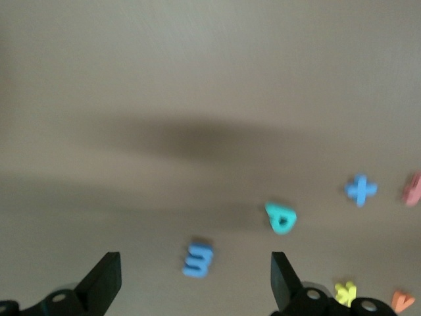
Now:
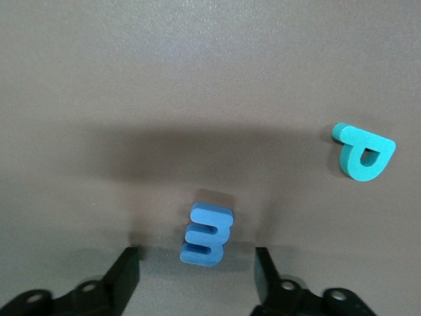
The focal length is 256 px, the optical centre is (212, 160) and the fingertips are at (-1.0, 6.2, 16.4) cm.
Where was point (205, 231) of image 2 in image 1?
[197, 258]
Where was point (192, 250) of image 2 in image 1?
[190, 269]
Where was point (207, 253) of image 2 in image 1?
[199, 270]
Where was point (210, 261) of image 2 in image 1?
[201, 275]
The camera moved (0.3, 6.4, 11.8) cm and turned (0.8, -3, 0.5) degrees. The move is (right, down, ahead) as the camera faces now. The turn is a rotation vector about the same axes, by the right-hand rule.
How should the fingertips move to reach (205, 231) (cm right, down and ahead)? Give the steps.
Same point in image 1: (197, 258)
Lens distortion: small
Corrected for the turn = (197, 258) rotated by (-0.8, 3, -0.5) degrees = (211, 262)
Disparity in y = 262 - 231 = 31 px
Pixels from centre = 262 - 160 = 102 px
Depth = (focal length · move down - pixels from centre · move ahead) / disparity = (256 · 6.4 - 102 · 11.8) / 31 = (1638.4 - 1203.6) / 31 = 434.8 / 31 = 14.0 cm
Right of the camera = (x - centre x) · depth / focal length = (205 - 212) · 14.0 / 256 = -0.4 cm
Down from the camera = (y - centre y) · depth / focal length = (231 - 160) · 14.0 / 256 = 3.9 cm
From the fingertips = (right, down, depth) - fingertips = (-0.4, 3.9, 14.0) - (-1.0, 6.2, 16.4) = (0.6, -2.3, -2.4) cm
If I closed now, would that point be between the fingertips? no
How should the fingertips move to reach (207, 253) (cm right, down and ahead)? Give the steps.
Same point in image 1: (199, 270)
Lens distortion: small
Corrected for the turn = (199, 270) rotated by (-0.8, 3, -0.5) degrees = (213, 274)
Disparity in y = 274 - 253 = 21 px
Pixels from centre = 274 - 160 = 114 px
Depth = (focal length · move down - pixels from centre · move ahead) / disparity = (256 · 6.4 - 114 · 11.8) / 21 = (1638.4 - 1345.2) / 21 = 293.2 / 21 = 14.0 cm
Right of the camera = (x - centre x) · depth / focal length = (207 - 212) · 14.0 / 256 = -0.3 cm
Down from the camera = (y - centre y) · depth / focal length = (253 - 160) · 14.0 / 256 = 5.1 cm
From the fingertips = (right, down, depth) - fingertips = (-0.3, 5.1, 14.0) - (-1.0, 6.2, 16.4) = (0.7, -1.1, -2.4) cm
If I closed now, would that point be between the fingertips? maybe
